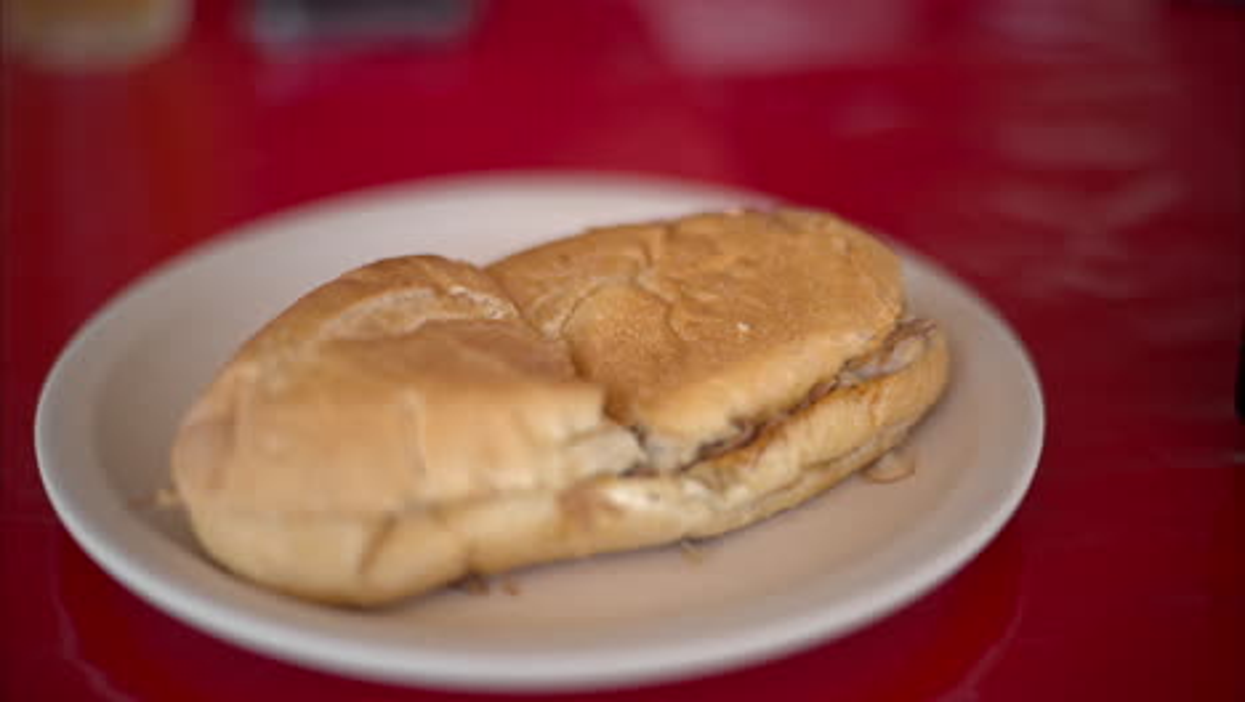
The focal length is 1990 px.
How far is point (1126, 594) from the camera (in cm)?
47.6
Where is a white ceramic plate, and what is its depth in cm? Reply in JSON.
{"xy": [554, 599], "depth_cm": 44.5}
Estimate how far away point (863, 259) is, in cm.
51.1
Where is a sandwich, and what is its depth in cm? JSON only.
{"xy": [554, 402], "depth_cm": 43.8}
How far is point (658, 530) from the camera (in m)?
0.450
